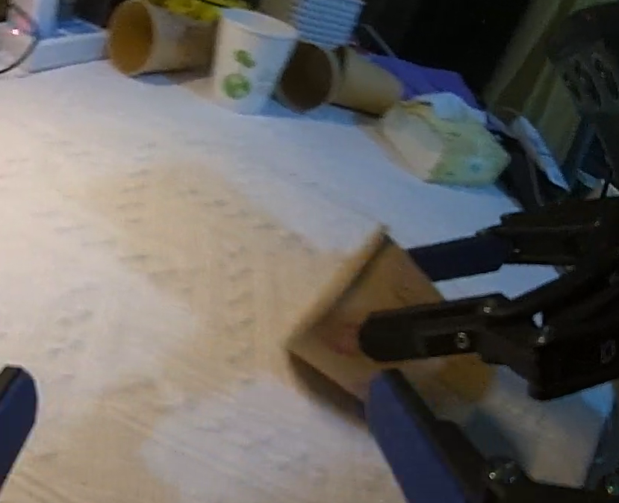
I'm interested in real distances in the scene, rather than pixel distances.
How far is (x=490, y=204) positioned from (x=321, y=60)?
9.08 inches

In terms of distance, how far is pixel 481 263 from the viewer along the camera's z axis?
21.0cm

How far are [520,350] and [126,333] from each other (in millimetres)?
150

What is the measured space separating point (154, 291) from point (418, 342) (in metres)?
0.122

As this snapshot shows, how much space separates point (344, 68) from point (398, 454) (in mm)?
427

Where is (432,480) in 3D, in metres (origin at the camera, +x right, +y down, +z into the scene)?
(0.028, 0.046, 0.084)

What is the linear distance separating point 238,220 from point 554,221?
17.8 cm

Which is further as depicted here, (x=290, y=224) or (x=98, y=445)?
(x=290, y=224)

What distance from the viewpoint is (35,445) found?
126mm

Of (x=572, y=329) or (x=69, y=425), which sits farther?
(x=69, y=425)

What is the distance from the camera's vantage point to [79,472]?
0.128m

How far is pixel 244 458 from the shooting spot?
164mm

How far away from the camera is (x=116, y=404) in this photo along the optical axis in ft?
0.506

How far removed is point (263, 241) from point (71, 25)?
29.6 centimetres

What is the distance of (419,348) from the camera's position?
150 mm

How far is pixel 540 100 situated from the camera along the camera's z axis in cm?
102.6

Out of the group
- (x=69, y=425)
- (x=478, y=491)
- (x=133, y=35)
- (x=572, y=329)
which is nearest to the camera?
(x=478, y=491)

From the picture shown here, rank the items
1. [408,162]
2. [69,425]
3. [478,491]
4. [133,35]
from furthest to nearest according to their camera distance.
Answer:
[408,162] > [133,35] > [69,425] > [478,491]

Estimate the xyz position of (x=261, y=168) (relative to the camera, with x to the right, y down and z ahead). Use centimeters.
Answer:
(-3.4, -6.1, 33.2)

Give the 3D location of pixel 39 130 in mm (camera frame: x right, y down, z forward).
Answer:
(-174, -82, 255)

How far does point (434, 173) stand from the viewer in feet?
1.417

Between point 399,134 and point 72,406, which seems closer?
point 72,406

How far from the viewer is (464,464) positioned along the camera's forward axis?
3.17 inches
